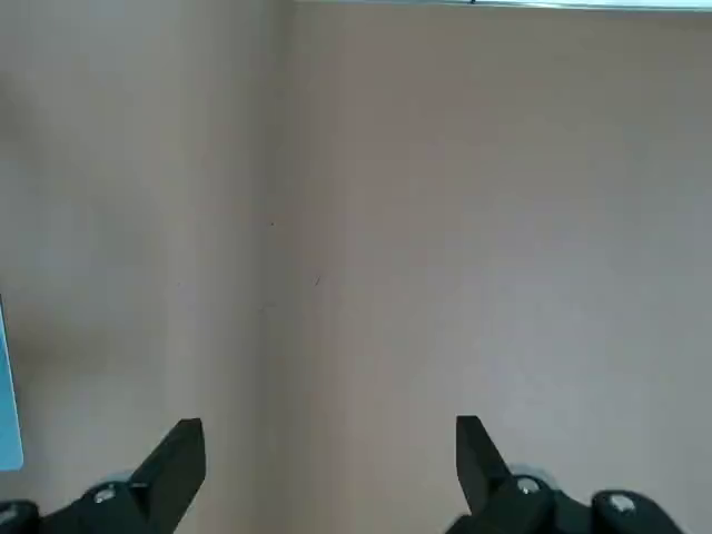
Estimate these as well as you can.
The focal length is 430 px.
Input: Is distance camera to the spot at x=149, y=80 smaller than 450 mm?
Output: nope
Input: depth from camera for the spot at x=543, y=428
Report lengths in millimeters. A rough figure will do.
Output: 615 mm
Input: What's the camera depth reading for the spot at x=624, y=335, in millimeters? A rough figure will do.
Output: 610 mm
